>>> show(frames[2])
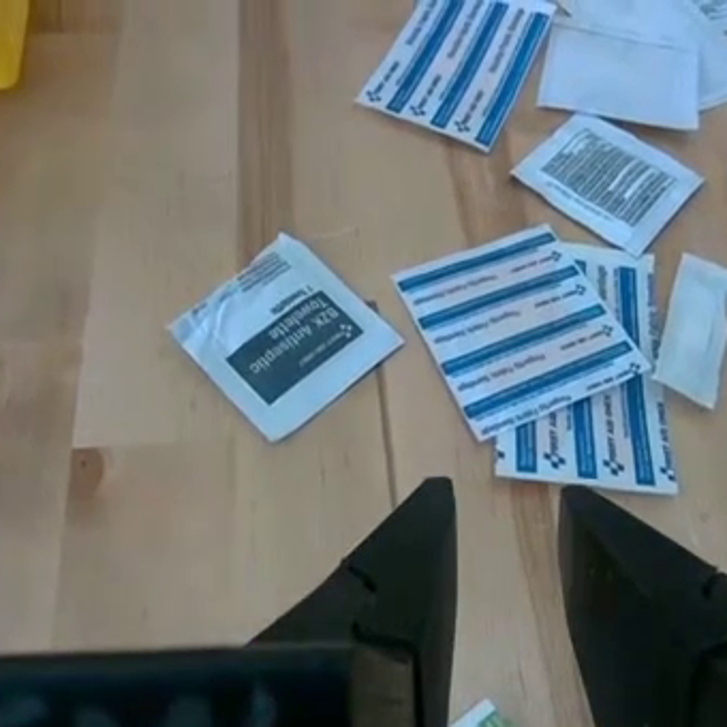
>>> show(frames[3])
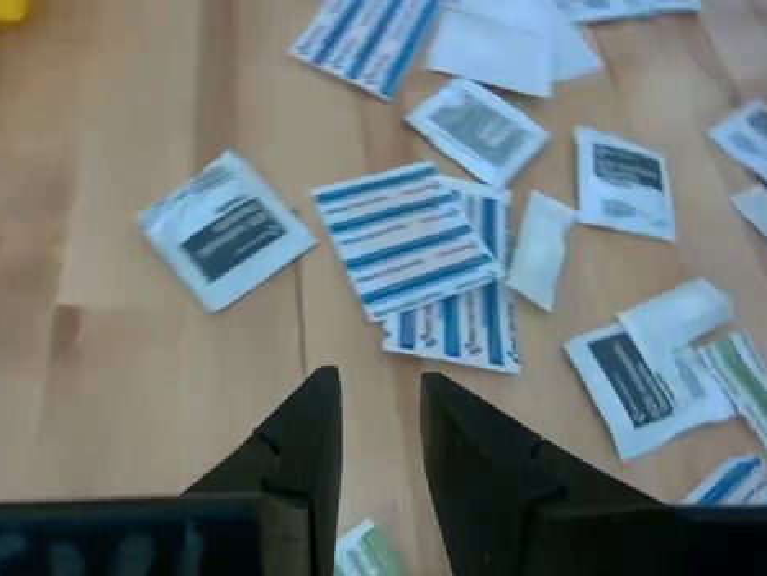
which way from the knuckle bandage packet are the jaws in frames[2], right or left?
left

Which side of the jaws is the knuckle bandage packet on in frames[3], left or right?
left

